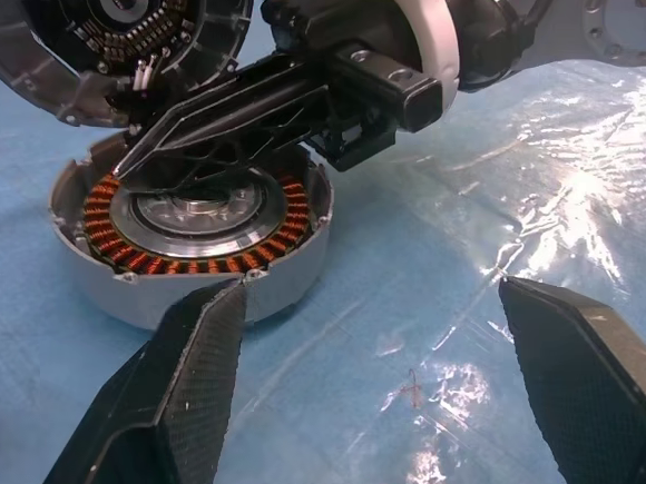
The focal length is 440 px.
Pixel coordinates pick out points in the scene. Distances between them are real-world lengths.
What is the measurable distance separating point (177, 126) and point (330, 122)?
50mm

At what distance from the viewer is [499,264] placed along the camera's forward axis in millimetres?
197

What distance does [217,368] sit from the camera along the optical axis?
7.7 cm

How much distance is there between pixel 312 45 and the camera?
0.134 meters

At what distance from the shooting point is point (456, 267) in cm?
19.1

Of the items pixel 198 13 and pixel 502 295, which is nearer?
pixel 502 295

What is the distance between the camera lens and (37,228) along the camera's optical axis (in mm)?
175

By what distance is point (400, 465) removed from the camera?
0.412 ft

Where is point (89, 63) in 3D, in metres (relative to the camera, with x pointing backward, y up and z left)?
(-0.146, 0.059, 0.078)

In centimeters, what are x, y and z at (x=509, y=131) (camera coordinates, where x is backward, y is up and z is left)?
(-29.4, 7.4, -12.5)

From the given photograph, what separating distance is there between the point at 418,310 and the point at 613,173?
190mm

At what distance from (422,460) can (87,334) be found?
0.115 metres

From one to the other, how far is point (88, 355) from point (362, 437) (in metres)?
0.091

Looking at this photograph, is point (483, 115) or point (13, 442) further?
point (483, 115)

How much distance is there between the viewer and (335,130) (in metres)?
0.153

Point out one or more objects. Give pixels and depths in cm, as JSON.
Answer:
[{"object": "housing", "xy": [193, 224], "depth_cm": 14.3}]

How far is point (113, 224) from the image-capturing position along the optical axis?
0.142 metres
